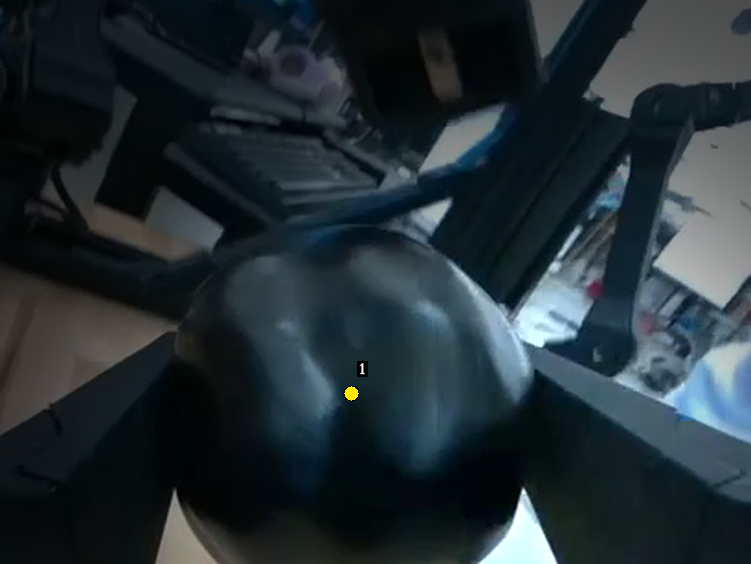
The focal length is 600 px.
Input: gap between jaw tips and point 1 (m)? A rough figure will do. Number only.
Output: 0.03
